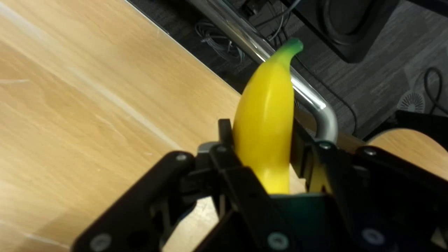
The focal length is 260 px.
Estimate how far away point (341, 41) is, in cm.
41.3
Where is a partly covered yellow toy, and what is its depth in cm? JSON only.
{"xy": [265, 110], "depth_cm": 14.4}
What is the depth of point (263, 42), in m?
0.260
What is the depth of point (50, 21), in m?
0.173
